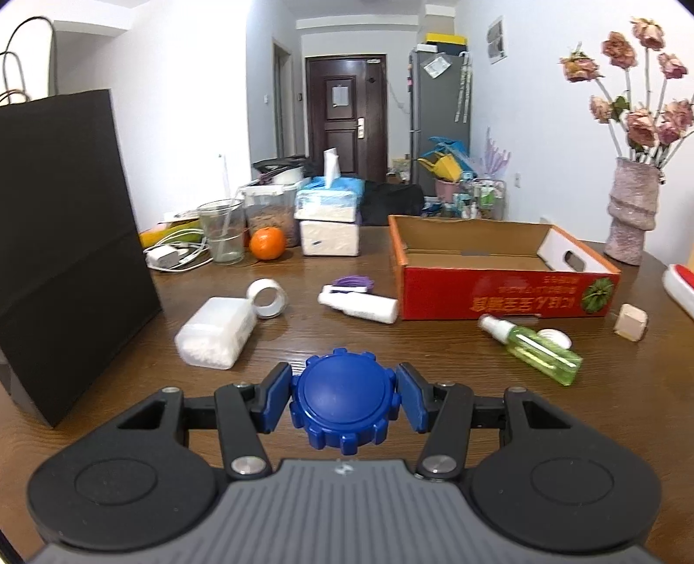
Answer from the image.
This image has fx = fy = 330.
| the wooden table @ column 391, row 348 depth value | 346 mm |
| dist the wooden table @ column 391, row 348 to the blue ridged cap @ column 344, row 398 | 224 mm |
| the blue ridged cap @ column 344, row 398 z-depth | 129 mm |
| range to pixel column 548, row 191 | 1408 mm |
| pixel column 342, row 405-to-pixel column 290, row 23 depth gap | 3130 mm |
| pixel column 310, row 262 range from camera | 563 mm |
